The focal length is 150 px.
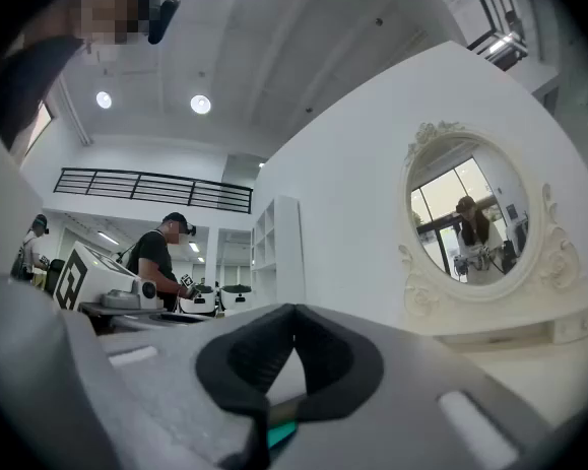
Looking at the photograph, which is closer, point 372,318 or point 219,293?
point 372,318

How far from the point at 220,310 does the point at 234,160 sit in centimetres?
410.6

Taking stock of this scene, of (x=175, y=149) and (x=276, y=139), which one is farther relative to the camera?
(x=276, y=139)

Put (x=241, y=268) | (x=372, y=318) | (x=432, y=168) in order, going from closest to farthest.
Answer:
(x=432, y=168) → (x=372, y=318) → (x=241, y=268)

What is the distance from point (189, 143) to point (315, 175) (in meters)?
4.261

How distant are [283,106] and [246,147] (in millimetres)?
1724

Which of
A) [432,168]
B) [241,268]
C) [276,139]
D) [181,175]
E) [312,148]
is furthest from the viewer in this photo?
[241,268]

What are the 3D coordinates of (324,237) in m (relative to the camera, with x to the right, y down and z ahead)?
(0.229, 0.016, 1.135)

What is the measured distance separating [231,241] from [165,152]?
3.214m

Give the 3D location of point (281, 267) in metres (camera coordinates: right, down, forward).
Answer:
(-0.100, 0.268, 1.241)

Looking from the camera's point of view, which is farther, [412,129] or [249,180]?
[249,180]

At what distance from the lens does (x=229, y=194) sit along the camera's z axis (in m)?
3.711

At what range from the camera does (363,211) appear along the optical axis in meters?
0.838

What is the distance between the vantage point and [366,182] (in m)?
0.825

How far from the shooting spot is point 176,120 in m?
3.140

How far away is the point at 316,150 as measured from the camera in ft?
4.441

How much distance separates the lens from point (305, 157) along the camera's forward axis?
5.032ft

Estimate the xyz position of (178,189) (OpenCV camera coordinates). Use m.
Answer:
(-2.829, -1.090, 3.121)

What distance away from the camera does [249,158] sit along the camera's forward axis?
4.303 metres

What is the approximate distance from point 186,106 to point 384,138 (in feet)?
17.426

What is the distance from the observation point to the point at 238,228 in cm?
338.1

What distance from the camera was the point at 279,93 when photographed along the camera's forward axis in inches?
132.63

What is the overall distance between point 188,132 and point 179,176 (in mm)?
1357
